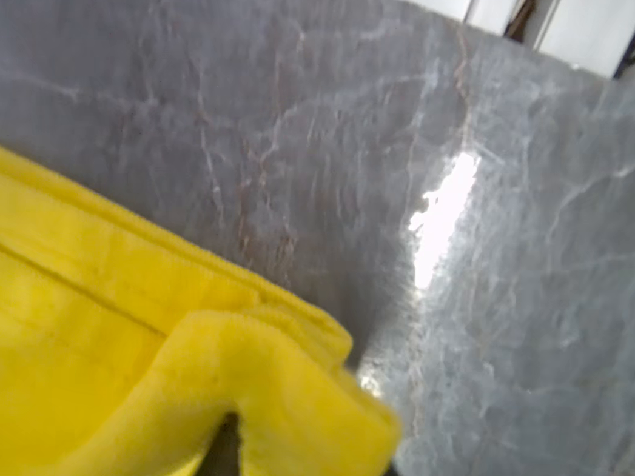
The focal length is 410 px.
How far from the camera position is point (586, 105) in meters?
0.092

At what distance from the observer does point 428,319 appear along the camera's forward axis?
0.105 metres

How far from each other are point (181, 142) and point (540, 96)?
0.264ft

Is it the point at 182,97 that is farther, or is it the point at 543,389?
the point at 543,389

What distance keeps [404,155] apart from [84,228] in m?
0.074

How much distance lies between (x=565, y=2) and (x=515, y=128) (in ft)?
0.088

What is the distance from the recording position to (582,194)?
0.097 m

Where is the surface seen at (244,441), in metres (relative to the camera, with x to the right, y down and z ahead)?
(-0.015, 0.037, 0.081)

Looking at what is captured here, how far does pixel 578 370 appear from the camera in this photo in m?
0.110

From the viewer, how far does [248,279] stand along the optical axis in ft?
0.315

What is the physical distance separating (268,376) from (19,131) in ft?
0.262

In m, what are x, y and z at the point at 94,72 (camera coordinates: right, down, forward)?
(-0.051, -0.035, 0.088)

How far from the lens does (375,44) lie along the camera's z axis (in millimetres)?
88

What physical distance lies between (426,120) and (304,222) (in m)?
0.035

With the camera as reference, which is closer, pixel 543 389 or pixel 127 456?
pixel 127 456

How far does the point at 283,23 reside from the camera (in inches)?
3.39

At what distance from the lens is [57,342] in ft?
0.311

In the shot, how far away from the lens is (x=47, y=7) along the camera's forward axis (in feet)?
0.276

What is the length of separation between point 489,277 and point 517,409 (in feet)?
0.120

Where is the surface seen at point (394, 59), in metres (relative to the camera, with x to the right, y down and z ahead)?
(0.016, -0.036, 0.088)

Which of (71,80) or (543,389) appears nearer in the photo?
(71,80)
